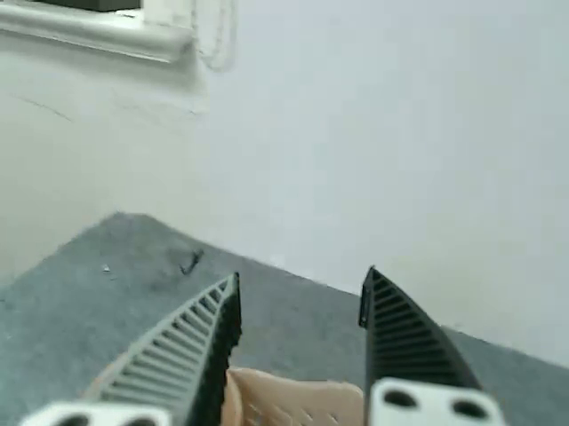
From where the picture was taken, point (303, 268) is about 54 cm away.
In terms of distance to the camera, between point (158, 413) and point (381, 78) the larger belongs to point (381, 78).
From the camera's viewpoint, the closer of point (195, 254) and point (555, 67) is point (555, 67).
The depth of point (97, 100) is 57 cm.
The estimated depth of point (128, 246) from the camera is 49 cm.
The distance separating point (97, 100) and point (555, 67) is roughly 54 cm.
